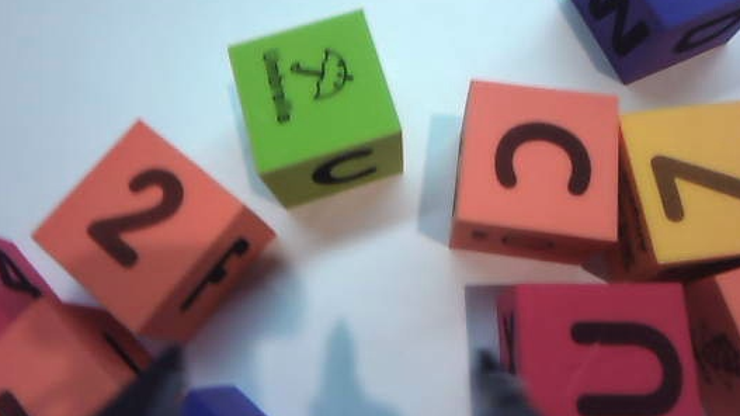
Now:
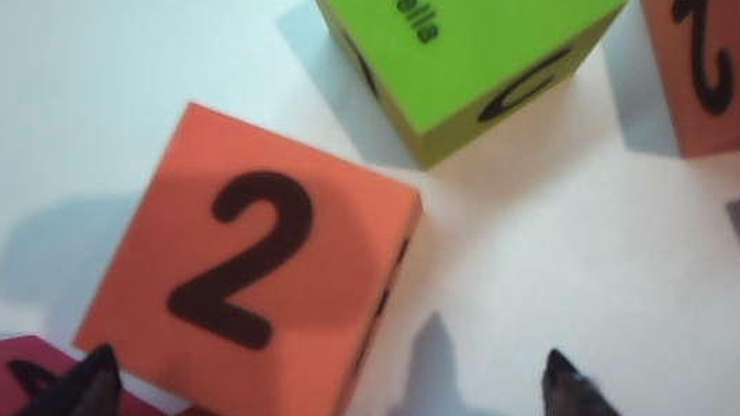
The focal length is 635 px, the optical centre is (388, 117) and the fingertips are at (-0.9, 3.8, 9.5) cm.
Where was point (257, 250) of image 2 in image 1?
[145, 213]
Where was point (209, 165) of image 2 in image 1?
[136, 158]
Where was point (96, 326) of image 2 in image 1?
[44, 231]
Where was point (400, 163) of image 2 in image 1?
[272, 199]
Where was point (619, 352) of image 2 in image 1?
[360, 357]
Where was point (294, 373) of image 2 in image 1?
[141, 286]
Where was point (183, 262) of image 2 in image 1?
[103, 208]
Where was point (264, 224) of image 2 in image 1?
[154, 200]
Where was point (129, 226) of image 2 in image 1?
[81, 182]
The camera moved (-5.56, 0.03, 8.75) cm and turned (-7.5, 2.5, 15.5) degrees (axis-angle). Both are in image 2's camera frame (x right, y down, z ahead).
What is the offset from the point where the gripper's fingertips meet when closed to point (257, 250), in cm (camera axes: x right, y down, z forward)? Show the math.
In image 1: (145, 213)
Lens distortion: small
With the camera's turn undone = (145, 213) rotated by (7.5, -2.5, -15.5) degrees = (141, 196)
Parallax in x = 141 - 257 = -116 px
Pixels from centre = 141 - 388 = -247 px
Depth = (focal length * move right - pixels from centre * move ahead) / parallax = (635 * (-5.56) - (-247) * 8.75) / (-116) = (-3530.6 - (-2161.25)) / (-116) = -1369.35 / (-116) = 11.8 cm
Right of the camera = (x - centre x) * depth / focal length = (257 - 388) * 11.8 / 635 = -2.4 cm
Down from the camera = (y - centre y) * depth / focal length = (250 - 117) * 11.8 / 635 = 2.5 cm
From the fingertips = (right, down, depth) - fingertips = (-2.4, 2.5, 11.8) - (-0.9, 3.8, 9.5) = (-1.5, -1.3, 2.3) cm
Would closing now pinch that exact spot? no
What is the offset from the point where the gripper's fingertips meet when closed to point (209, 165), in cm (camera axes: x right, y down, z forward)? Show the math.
In image 1: (136, 158)
Lens distortion: small
With the camera's turn undone = (136, 158) rotated by (7.5, -2.5, -15.5) degrees = (115, 146)
Parallax in x = 115 - 209 = -94 px
Pixels from centre = 115 - 388 = -273 px
Depth = (focal length * move right - pixels from centre * move ahead) / parallax = (635 * (-5.56) - (-273) * 8.75) / (-94) = (-3530.6 - (-2388.75)) / (-94) = -1141.85 / (-94) = 12.1 cm
Right of the camera = (x - centre x) * depth / focal length = (209 - 388) * 12.1 / 635 = -3.4 cm
Down from the camera = (y - centre y) * depth / focal length = (165 - 117) * 12.1 / 635 = 0.9 cm
From the fingertips = (right, down, depth) - fingertips = (-3.4, 0.9, 12.1) - (-0.9, 3.8, 9.5) = (-2.5, -2.9, 2.6) cm
Would closing now pinch that exact spot? no
